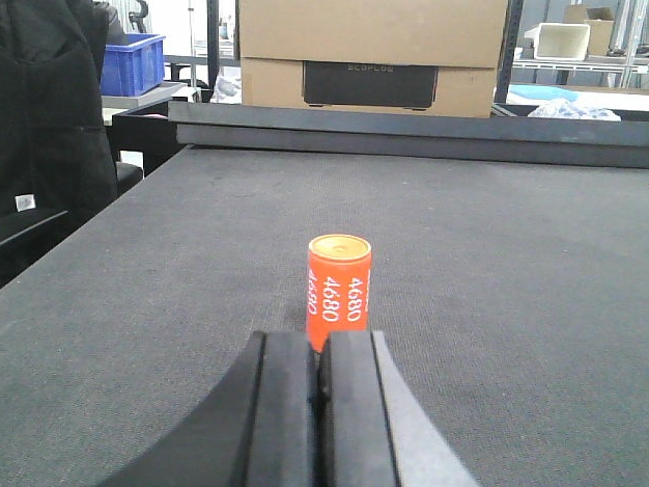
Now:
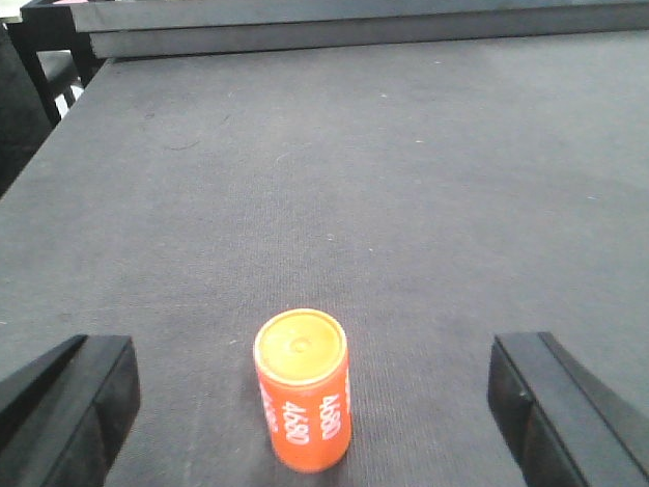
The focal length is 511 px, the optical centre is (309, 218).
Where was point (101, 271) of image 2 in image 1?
[179, 251]
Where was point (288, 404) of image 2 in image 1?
[329, 279]
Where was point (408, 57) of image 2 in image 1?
[426, 165]
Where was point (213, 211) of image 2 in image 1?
[265, 230]
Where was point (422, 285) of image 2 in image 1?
[426, 280]
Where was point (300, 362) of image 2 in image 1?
[337, 250]
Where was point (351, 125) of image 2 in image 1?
[377, 196]
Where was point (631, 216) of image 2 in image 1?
[597, 262]
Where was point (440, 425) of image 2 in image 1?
[432, 346]
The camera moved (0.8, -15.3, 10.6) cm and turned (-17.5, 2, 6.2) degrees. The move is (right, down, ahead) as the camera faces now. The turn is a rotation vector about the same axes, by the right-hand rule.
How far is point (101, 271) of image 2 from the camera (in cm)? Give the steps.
In image 1: (179, 251)
Lens distortion: small
With the camera's turn undone = (179, 251) rotated by (17.5, -2, -6.2) degrees = (152, 108)
Disparity in y = 108 − 271 = -163 px
Pixels from centre = 108 − 218 = -110 px
Depth = (focal length × move down − pixels from centre × move ahead) ÷ disparity = (511 × (-15.3) − (-110) × 10.6) ÷ (-163) = (-7818.3 − (-1166)) ÷ (-163) = -6652.3 ÷ (-163) = 40.8 cm
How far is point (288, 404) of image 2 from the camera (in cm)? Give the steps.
In image 1: (329, 279)
Lens distortion: small
With the camera's turn undone = (329, 279) rotated by (17.5, -2, -6.2) degrees = (309, 120)
Disparity in y = 120 − 404 = -284 px
Pixels from centre = 120 − 218 = -98 px
Depth = (focal length × move down − pixels from centre × move ahead) ÷ disparity = (511 × (-15.3) − (-98) × 10.6) ÷ (-284) = (-7818.3 − (-1038.8)) ÷ (-284) = -6779.5 ÷ (-284) = 23.9 cm
